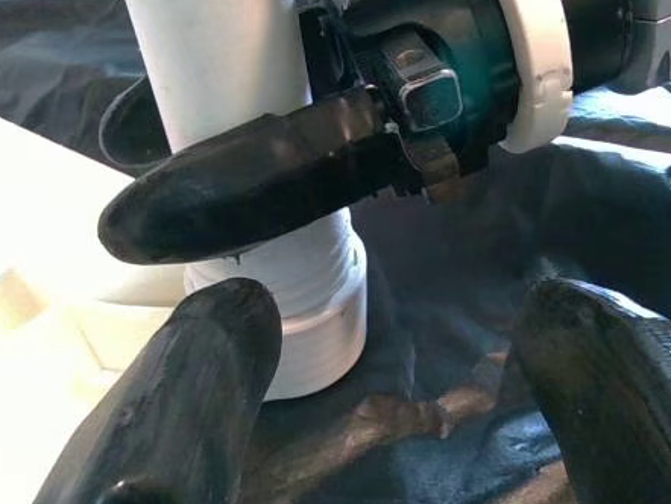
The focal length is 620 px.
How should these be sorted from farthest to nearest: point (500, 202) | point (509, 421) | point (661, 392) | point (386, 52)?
point (500, 202) > point (509, 421) > point (386, 52) > point (661, 392)

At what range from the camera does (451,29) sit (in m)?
0.12

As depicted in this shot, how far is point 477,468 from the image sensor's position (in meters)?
0.15

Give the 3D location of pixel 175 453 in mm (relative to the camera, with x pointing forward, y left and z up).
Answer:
(61, 16, -20)

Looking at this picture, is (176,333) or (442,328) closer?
(176,333)

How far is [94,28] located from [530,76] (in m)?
0.32

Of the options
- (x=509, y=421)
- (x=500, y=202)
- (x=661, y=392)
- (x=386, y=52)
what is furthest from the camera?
(x=500, y=202)

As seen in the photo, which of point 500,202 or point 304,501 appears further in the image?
point 500,202

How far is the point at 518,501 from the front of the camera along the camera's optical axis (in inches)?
5.79

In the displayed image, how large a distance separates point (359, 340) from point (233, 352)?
0.10m

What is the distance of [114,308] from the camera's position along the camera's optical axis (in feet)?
0.50

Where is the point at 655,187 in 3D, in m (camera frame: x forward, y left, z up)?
(0.202, -0.107, 0.021)

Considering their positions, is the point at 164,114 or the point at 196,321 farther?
the point at 164,114

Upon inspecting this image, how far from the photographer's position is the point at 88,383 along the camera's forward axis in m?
0.16

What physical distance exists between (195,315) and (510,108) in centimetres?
8.2

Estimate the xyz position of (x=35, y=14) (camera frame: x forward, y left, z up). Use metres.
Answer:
(0.400, 0.193, 0.153)

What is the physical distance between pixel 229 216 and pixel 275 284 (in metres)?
0.03

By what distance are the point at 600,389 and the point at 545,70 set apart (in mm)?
73

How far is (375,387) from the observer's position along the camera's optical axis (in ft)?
0.58

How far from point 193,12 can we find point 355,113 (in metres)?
0.04

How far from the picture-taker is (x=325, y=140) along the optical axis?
121mm

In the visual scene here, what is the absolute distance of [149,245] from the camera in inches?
5.05

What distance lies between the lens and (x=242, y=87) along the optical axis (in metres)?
0.13
